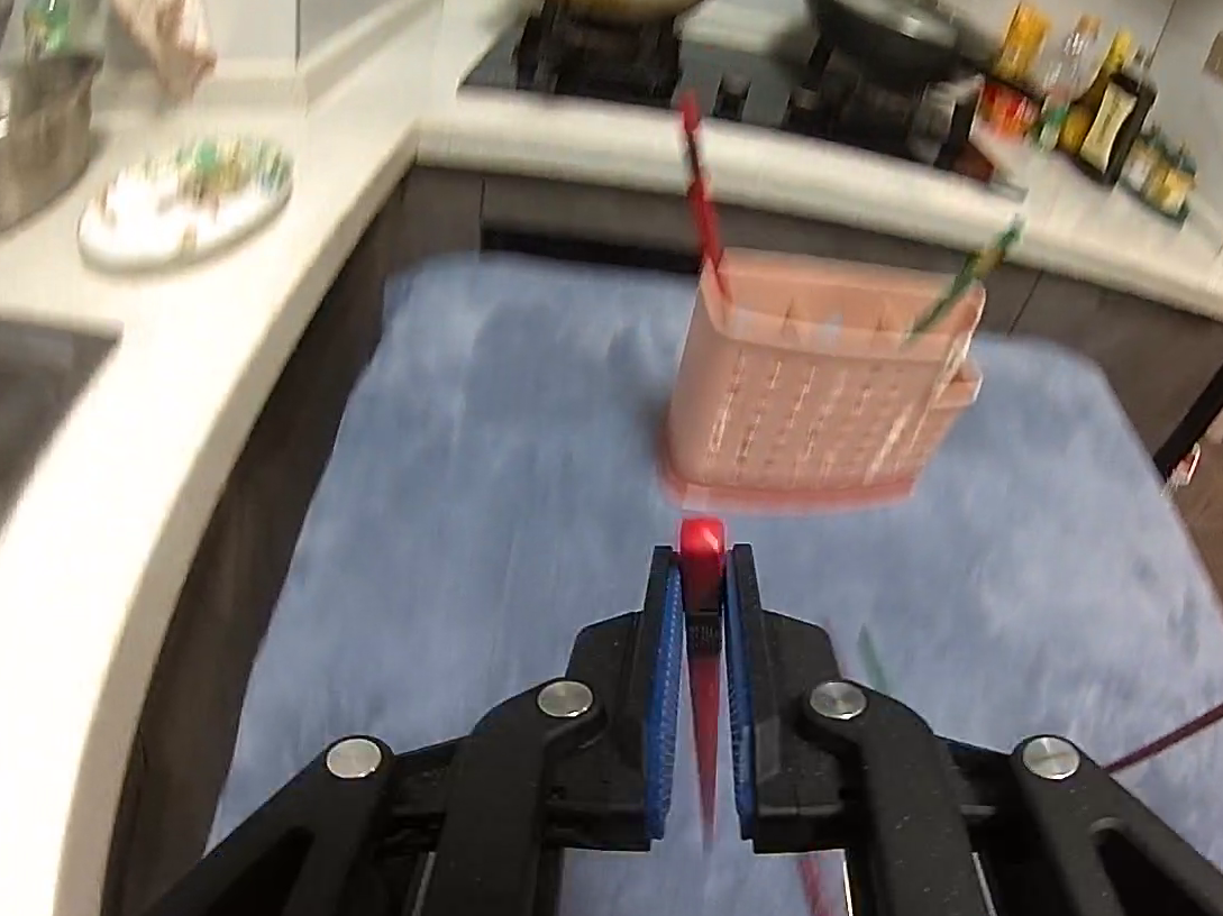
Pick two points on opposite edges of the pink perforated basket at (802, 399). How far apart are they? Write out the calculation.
Actual size ≈ 16.0 cm
Edges: (811, 506), (839, 264)
Size in the image = √((839 − 811)² + (506 − 264)²) = 244 px
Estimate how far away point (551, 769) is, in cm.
6.9
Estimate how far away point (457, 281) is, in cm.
54.9
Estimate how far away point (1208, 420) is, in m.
1.106
